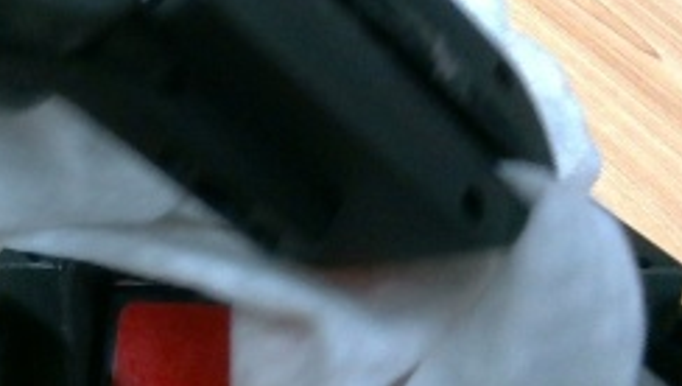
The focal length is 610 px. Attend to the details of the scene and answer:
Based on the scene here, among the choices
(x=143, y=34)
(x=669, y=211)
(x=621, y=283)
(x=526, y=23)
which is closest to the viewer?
(x=143, y=34)

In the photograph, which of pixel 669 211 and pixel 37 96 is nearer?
pixel 37 96

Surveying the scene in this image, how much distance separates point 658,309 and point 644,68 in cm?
17.4

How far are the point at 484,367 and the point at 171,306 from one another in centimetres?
3.4

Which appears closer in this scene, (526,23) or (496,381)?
(496,381)

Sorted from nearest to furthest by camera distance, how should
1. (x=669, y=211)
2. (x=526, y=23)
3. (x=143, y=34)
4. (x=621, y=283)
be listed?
1. (x=143, y=34)
2. (x=621, y=283)
3. (x=669, y=211)
4. (x=526, y=23)

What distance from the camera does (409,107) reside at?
45 millimetres

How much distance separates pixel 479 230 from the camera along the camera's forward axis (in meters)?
0.048

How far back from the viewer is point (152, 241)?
0.060 m

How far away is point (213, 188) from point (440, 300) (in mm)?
25

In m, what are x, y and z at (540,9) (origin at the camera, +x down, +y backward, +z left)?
(-0.067, -0.231, -0.071)

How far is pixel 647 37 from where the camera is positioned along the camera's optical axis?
23.4 centimetres

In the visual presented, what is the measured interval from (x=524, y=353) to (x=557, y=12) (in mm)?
202

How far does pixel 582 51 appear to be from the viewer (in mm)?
225

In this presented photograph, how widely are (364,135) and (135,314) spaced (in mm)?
41

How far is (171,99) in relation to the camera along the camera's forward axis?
0.134 feet

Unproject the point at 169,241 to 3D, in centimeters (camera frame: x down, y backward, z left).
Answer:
(0.5, -6.0, 1.7)

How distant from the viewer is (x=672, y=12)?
0.242 metres

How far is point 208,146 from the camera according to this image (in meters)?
0.043

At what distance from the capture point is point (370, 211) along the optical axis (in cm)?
4.7

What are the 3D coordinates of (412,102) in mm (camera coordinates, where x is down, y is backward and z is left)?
(-7, -46, -5)
